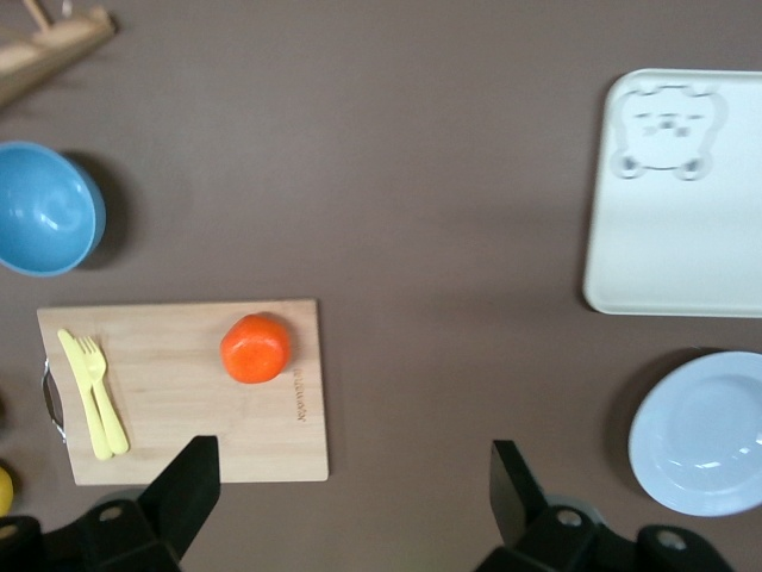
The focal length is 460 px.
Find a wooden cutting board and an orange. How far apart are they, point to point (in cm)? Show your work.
Wooden cutting board: at (170, 386), depth: about 55.8 cm
Orange: at (255, 350), depth: about 48.6 cm
Offset across the image: about 13.5 cm
Depth offset = 55.8 - 48.6 = 7.2 cm
Total distance = sqrt(offset across the image^2 + depth offset^2) = sqrt(13.5^2 + 7.2^2) = 15.3 cm
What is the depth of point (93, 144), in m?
0.51
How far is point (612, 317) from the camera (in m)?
0.55
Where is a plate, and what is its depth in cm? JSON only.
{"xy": [697, 426], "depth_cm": 57.1}
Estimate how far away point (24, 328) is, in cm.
55.6
